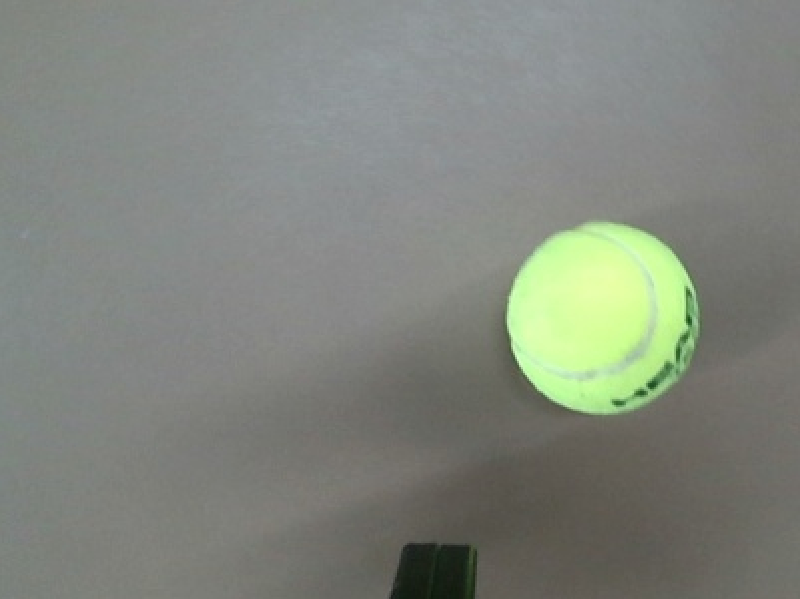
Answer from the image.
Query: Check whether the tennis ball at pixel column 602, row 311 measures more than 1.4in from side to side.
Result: yes
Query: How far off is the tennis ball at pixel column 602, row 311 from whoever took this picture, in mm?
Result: 258mm or so.
